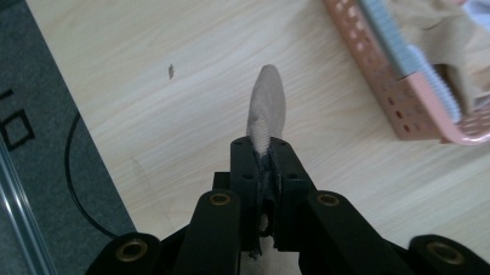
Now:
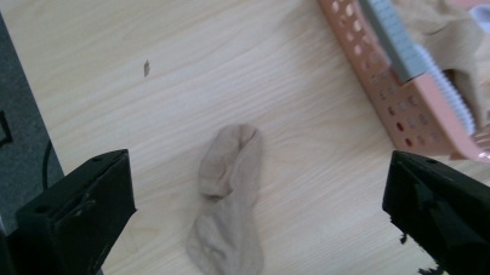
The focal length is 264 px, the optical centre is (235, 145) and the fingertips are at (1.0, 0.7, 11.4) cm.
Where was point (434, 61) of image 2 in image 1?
[426, 59]
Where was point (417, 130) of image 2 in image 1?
[413, 117]
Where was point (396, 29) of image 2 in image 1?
[392, 33]
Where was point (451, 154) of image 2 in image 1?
[441, 138]
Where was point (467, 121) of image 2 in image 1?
[453, 110]
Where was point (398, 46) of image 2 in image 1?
[393, 48]
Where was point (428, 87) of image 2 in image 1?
[420, 83]
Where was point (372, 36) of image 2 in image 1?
[372, 37]
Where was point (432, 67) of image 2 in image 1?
[424, 64]
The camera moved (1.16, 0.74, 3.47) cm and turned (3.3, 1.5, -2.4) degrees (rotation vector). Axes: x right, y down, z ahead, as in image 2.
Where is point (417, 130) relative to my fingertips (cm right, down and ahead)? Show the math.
Match in image 1: (413, 117)
Lens distortion: small
With the camera's turn undone = (413, 117) rotated by (-3.3, -1.5, 2.4) degrees = (403, 140)
Disparity in x = 403 − 417 = -14 px
Pixels from centre = 403 − 235 = 168 px
Depth = (focal length × move right − pixels from centre × move ahead) / disparity = (264 × 1.16 − 168 × 3.47) / (-14) = (306.24 − 582.96) / (-14) = -276.72 / (-14) = 19.8 cm
Right of the camera ≈ 13.8 cm
Down from the camera ≈ -1.2 cm
From the fingertips = (right, down, depth) − fingertips = (13.8, -1.2, 19.8) − (1.0, 0.7, 11.4) = (12.8, -1.9, 8.4) cm
Is that point where the fingertips would close? no
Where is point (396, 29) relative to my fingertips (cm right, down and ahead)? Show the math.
Match in image 1: (392, 33)
Lens distortion: small
With the camera's turn undone = (392, 33) rotated by (-3.3, -1.5, 2.4) degrees = (384, 58)
Disparity in y = 58 − 29 = 29 px
Pixels from centre = 58 − 145 = -87 px
Depth = (focal length × move down − pixels from centre × move ahead) / disparity = (264 × 0.74 − (-87) × 3.47) / 29 = (195.36 − (-301.89)) / 29 = 497.25 / 29 = 17.1 cm
Right of the camera = (x − centre x) × depth / focal length = (396 − 235) × 17.1 / 264 = 10.4 cm
Down from the camera = (y − centre y) × depth / focal length = (29 − 145) × 17.1 / 264 = -7.5 cm
From the fingertips = (right, down, depth) − fingertips = (10.4, -7.5, 17.1) − (1.0, 0.7, 11.4) = (9.4, -8.2, 5.7) cm
Is that point where the fingertips would close? no
